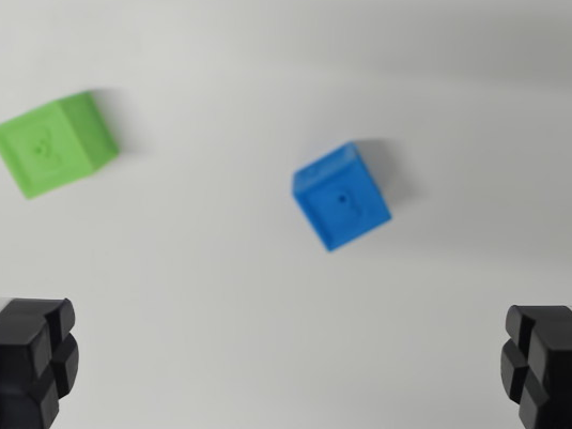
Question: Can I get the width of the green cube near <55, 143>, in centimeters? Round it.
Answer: 5 cm.

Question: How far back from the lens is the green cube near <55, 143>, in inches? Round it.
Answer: 15 in.

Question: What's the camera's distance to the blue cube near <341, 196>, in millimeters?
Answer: 386 mm.

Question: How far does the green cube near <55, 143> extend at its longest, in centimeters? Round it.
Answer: 8 cm.

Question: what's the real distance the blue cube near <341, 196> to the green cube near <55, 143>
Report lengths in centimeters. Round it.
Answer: 20 cm.

